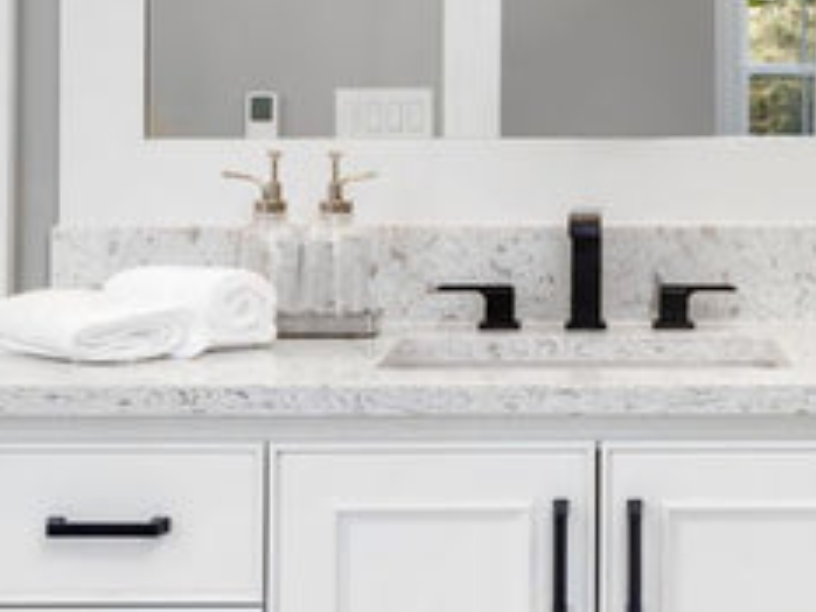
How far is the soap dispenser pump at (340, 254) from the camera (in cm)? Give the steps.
Edge pixels: (335, 148), (335, 338)
True span ≈ 22.8 cm
Span in the image = 338 - 148 = 190 px
Focal length ≈ 1640 px
Distance = focal length · true span / span in the image = 1640 · 22.8 / 190 = 196.8 cm
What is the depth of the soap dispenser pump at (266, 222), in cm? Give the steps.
Edge pixels: (265, 153), (295, 302)
True span ≈ 18.2 cm
Span in the image = √((295 - 265)² + (302 - 153)²) = 152 px
Distance = focal length · true span / span in the image = 1640 · 18.2 / 152 = 196.4 cm
